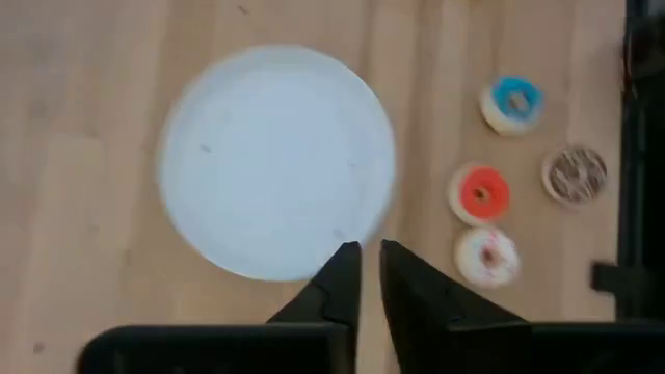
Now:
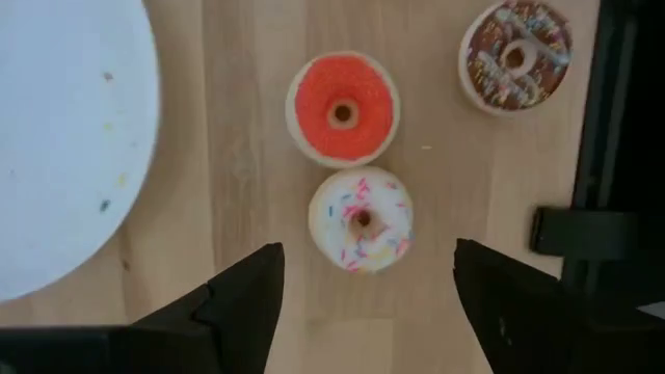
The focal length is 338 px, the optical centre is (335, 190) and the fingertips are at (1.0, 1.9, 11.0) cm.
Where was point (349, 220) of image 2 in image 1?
[484, 254]
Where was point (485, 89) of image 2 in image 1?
[560, 189]
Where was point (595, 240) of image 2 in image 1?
[635, 286]
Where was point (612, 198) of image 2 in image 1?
[644, 263]
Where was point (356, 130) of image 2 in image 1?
[489, 203]
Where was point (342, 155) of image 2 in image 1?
[481, 216]
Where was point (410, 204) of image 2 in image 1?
[517, 249]
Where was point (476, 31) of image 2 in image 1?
[553, 158]
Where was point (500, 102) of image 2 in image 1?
[569, 197]
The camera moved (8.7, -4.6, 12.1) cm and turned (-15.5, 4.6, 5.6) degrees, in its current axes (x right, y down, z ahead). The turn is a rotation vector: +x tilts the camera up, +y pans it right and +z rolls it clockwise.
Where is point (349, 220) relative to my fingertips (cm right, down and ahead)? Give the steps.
Match in image 1: (484, 254)
Lens distortion: small
Corrected for the turn = (484, 254) rotated by (15.5, -4.6, -5.6) degrees = (452, 148)
Disparity in x = 452 - 349 = 103 px
Pixels from centre = 452 - 335 = 117 px
Depth = (focal length * move right - pixels from centre * move ahead) / disparity = (338 * 8.7 - 117 * 12.1) / 103 = (2940.6 - 1415.7) / 103 = 1524.9 / 103 = 14.8 cm
Right of the camera = (x - centre x) * depth / focal length = (349 - 335) * 14.8 / 338 = 0.6 cm
Down from the camera = (y - centre y) * depth / focal length = (220 - 190) * 14.8 / 338 = 1.3 cm
From the fingertips = (right, down, depth) - fingertips = (0.6, 1.3, 14.8) - (1.0, 1.9, 11.0) = (-0.4, -0.6, 3.8) cm
Between the fingers? no
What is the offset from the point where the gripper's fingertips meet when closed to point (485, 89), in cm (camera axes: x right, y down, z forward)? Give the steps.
Match in image 1: (560, 189)
Lens distortion: too large to triangulate
Depth: about 14.3 cm
Right of the camera = (x - centre x) * depth / focal length = (485 - 335) * 14.3 / 338 = 6.3 cm
Down from the camera = (y - centre y) * depth / focal length = (89 - 190) * 14.3 / 338 = -4.3 cm
From the fingertips = (right, down, depth) - fingertips = (6.3, -4.3, 14.3) - (1.0, 1.9, 11.0) = (5.3, -6.2, 3.3) cm
Between the fingers? no
